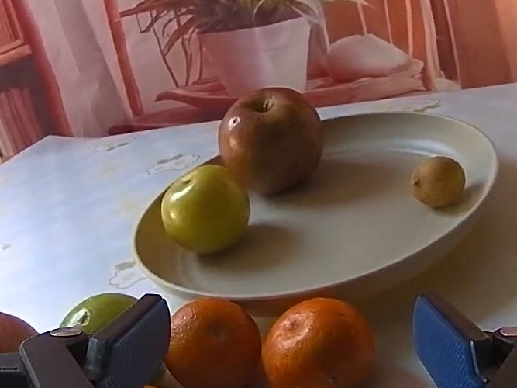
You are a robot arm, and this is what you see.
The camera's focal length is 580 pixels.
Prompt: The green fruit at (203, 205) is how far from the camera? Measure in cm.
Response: 29.3

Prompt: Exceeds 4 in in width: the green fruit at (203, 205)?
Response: no

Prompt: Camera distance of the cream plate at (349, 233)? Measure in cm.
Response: 29.3

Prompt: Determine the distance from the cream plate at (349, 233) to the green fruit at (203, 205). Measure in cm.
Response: 7.6

